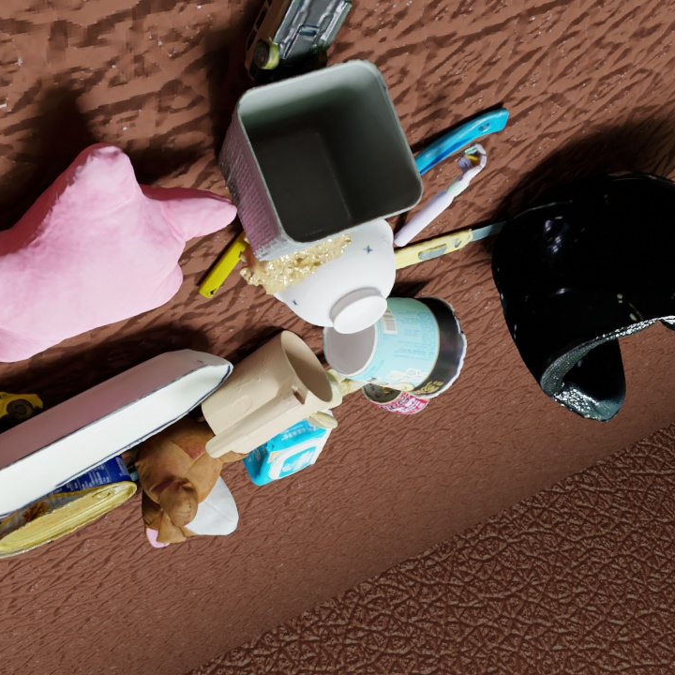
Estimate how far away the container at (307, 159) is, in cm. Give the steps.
Edges: (227, 187), (400, 125)
Physical span across the view ≈ 11.3 cm
Span in pixels = √((400 - 227)² + (187 - 125)²) = 184 px
Focal length ≈ 860 px
Depth = focal length × physical span / span in pixels = 860 × 11.3 / 184 = 52.8 cm
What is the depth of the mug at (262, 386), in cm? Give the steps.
Edges: (206, 449), (330, 382)
Physical span across the view ≈ 13.6 cm
Span in pixels = √((330 - 206)² + (449 - 382)²) = 141 px
Depth = focal length × physical span / span in pixels = 860 × 13.6 / 141 = 83.0 cm
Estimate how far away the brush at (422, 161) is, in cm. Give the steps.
Edges: (256, 284), (509, 113)
Physical span across the view ≈ 23.5 cm
Span in pixels = √((509 - 256)² + (284 - 113)²) = 305 px
Depth = focal length × physical span / span in pixels = 860 × 23.5 / 305 = 66.3 cm
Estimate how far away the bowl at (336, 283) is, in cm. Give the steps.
Edges: (291, 311), (391, 228)
Physical span across the view ≈ 11.1 cm
Span in pixels = √((391 - 291)² + (311 - 228)²) = 130 px
Depth = focal length × physical span / span in pixels = 860 × 11.1 / 130 = 73.4 cm
